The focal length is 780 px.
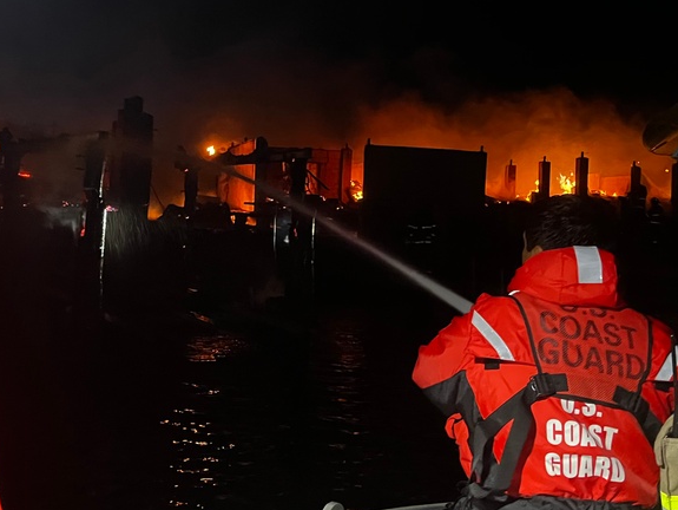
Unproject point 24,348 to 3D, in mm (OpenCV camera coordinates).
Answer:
(-5776, 1704, 14312)

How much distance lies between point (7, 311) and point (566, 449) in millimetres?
18984

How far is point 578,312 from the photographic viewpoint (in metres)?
2.53

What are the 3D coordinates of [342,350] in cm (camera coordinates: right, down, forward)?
(6, 181, 1527)

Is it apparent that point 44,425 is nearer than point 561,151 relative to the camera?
Yes

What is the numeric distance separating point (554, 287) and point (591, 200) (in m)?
0.36

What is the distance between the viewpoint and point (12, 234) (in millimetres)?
33052

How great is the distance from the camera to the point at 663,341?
99.7 inches

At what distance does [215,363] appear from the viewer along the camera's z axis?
1354 cm

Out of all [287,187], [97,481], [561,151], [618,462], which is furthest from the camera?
[561,151]

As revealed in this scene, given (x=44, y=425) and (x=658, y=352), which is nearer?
(x=658, y=352)

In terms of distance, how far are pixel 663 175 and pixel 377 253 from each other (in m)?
30.9

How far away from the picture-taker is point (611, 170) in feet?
160

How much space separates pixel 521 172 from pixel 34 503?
44800 mm

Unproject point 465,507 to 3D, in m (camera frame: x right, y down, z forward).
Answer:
(0.38, 0.77, 2.47)

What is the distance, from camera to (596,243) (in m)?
2.79

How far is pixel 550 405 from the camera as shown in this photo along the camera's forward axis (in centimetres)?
242

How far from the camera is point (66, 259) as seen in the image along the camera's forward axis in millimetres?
28246

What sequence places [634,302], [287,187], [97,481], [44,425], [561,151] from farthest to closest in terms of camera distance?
[561,151]
[287,187]
[634,302]
[44,425]
[97,481]

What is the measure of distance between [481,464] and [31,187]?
4086 centimetres

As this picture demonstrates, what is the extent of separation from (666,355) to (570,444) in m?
0.44

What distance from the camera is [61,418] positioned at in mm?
9885

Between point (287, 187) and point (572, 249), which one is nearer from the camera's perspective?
point (572, 249)
